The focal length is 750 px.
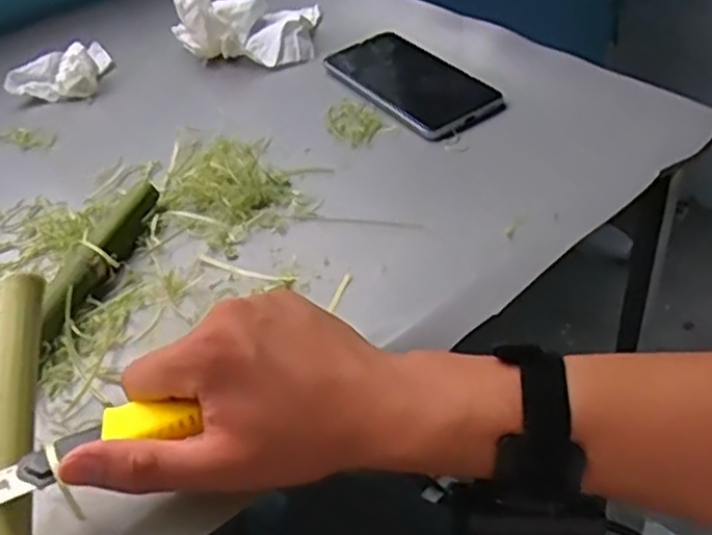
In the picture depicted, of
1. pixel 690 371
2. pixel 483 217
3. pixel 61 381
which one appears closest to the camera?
pixel 690 371

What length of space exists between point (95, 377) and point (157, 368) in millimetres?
103

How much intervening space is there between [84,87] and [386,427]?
483 millimetres

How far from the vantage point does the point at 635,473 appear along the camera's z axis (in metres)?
0.31

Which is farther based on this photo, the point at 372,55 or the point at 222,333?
the point at 372,55

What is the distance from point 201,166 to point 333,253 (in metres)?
0.13

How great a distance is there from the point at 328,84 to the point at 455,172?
0.17m

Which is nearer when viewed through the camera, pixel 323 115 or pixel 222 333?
pixel 222 333

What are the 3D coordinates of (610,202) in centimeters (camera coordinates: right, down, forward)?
(16.1, -4.1, 46.5)

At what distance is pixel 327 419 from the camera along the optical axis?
0.32m

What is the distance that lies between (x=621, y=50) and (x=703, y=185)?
0.37 meters

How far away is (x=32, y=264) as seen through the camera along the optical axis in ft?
1.66

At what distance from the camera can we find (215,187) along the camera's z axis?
531 millimetres

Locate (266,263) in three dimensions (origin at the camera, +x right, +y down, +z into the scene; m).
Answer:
(-0.056, -0.002, 0.475)

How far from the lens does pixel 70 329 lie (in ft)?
1.44

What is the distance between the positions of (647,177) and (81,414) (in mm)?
370

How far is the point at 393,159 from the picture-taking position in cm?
53.9

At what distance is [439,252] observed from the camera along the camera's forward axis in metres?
0.46

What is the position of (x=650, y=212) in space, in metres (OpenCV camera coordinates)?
(0.232, -0.043, 0.580)

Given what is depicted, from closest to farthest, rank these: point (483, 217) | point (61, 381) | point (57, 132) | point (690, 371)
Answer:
point (690, 371)
point (61, 381)
point (483, 217)
point (57, 132)

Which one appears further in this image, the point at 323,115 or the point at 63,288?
the point at 323,115

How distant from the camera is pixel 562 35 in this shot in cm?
175.0

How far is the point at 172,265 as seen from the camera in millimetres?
483
